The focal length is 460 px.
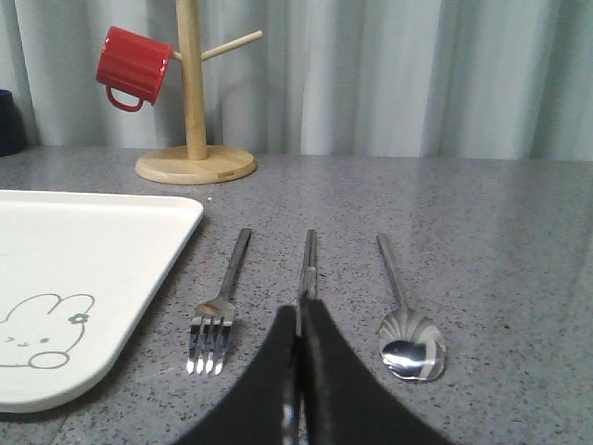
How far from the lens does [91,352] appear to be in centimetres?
25.4

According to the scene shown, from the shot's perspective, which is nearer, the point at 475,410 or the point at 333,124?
the point at 475,410

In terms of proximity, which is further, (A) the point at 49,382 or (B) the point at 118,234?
(B) the point at 118,234

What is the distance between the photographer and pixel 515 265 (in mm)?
364

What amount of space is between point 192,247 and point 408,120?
1.307ft

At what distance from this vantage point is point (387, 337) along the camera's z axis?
273 millimetres

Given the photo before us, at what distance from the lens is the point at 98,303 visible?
299 millimetres

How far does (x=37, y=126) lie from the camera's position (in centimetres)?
67.1

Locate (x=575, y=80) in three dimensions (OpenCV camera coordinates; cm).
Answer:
(38.1, -17.8, 62.1)

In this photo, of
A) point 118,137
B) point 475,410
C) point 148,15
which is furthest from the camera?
point 118,137

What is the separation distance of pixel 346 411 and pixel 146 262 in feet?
1.005

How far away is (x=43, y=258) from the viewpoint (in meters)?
0.352

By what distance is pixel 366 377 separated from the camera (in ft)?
0.259

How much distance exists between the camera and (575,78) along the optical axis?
620 mm

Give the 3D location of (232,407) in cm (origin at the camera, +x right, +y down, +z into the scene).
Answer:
(-1.0, 3.0, 7.1)

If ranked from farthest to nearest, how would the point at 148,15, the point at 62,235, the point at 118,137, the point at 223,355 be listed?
the point at 118,137, the point at 148,15, the point at 62,235, the point at 223,355

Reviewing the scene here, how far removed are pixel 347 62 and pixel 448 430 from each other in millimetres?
508

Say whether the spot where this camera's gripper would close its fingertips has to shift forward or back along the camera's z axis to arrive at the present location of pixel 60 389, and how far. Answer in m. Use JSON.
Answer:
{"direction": "forward", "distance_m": 0.093}

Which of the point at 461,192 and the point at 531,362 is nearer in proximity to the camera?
the point at 531,362

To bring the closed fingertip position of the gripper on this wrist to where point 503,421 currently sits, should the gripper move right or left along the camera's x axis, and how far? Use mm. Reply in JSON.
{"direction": "right", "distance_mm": 97}

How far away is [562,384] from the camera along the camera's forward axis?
0.797 feet

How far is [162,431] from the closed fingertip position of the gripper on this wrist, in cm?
13.0

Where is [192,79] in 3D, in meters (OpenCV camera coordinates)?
(-0.120, -0.156, 0.541)

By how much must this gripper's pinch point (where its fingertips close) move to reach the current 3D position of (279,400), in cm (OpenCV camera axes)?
(-0.5, -0.2, -4.4)

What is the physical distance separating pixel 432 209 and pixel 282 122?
0.280 metres

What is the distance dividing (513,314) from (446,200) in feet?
0.702

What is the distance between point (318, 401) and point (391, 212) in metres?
0.402
